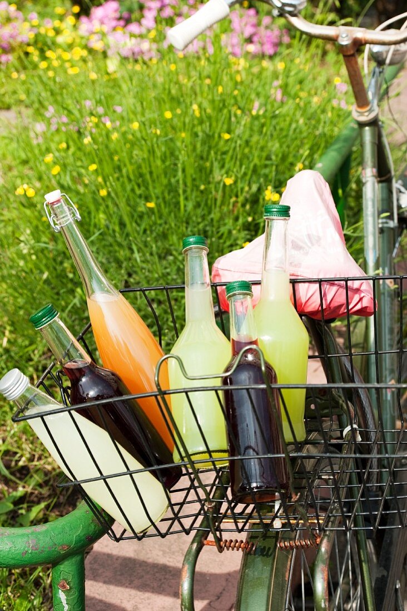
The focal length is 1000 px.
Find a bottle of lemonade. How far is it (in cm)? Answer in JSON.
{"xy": [113, 319], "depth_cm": 118.6}
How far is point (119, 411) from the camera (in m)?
1.107
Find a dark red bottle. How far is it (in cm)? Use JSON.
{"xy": [251, 410], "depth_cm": 102.9}
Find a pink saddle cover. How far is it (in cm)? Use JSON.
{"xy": [307, 255], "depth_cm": 119.4}
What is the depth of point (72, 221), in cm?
110.9
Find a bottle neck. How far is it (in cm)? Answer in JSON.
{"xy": [79, 250], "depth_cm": 114.5}
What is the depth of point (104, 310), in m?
1.187
